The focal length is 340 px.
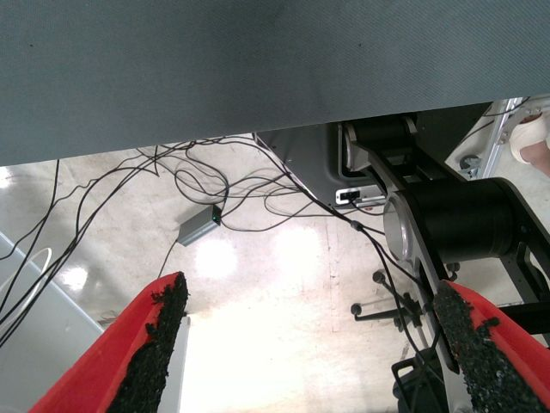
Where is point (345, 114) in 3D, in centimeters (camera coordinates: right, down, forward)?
(3.6, -5.4, 18.9)

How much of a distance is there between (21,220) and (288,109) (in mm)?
1469

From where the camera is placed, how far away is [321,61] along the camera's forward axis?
0.550ft

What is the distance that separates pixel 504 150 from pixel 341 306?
1148 millimetres

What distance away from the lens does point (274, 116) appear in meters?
0.186

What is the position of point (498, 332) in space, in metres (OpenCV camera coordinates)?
(0.048, 0.027, 0.072)

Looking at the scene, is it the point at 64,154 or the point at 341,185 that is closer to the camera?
the point at 64,154

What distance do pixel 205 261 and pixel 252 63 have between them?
4.802ft

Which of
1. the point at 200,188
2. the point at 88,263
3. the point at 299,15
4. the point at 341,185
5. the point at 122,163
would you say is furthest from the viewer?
the point at 88,263

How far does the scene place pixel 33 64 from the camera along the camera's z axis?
0.159 meters

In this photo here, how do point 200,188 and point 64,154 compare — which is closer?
point 64,154

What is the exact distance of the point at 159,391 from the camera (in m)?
0.076

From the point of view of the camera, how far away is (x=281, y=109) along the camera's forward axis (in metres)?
0.184

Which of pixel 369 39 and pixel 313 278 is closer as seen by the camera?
pixel 369 39

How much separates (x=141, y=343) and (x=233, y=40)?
0.462 ft

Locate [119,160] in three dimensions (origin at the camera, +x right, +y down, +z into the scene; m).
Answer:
(-0.545, -0.167, 1.126)

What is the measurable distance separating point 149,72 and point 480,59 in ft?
0.562

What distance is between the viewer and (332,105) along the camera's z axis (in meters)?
0.184

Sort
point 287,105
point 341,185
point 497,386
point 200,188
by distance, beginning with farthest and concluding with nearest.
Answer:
1. point 200,188
2. point 341,185
3. point 287,105
4. point 497,386

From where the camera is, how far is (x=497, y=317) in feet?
0.247

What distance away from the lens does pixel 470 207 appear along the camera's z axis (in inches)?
18.50

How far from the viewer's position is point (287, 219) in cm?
140.9

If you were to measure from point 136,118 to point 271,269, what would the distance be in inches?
58.79
